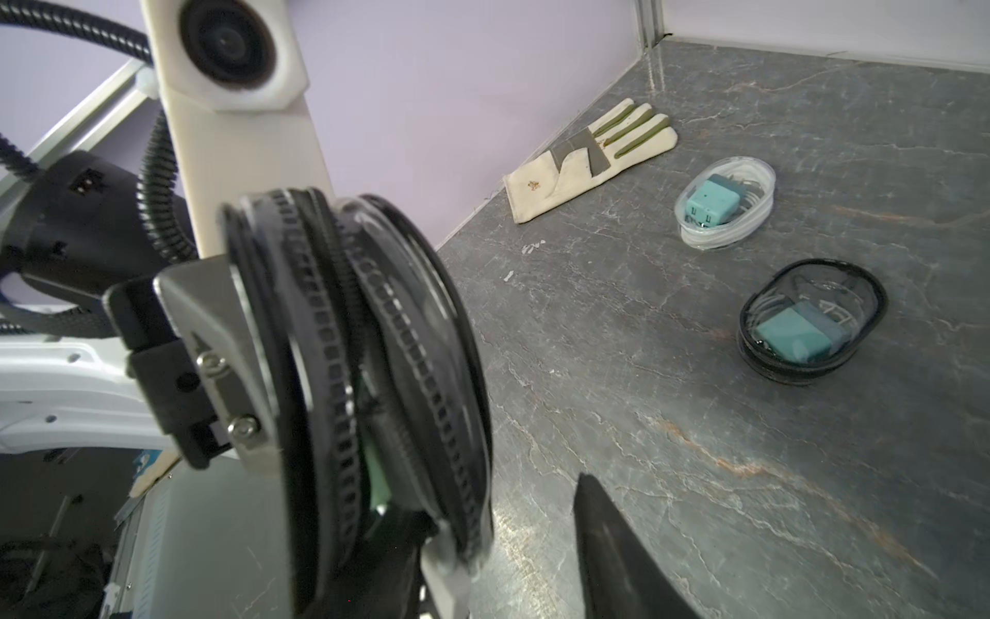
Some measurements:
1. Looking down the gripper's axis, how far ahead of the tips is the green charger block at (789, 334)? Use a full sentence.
Counting only the direction the gripper points, the green charger block at (789, 334) is ahead of the jaw tips by 183 millimetres.
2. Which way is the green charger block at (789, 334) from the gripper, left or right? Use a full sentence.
Compared with the jaws, the green charger block at (789, 334) is off to the right.
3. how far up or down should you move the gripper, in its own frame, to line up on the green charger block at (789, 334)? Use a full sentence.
The TCP, moving up or down in the gripper's own frame to center on the green charger block at (789, 334), needs to go 62 millimetres down.
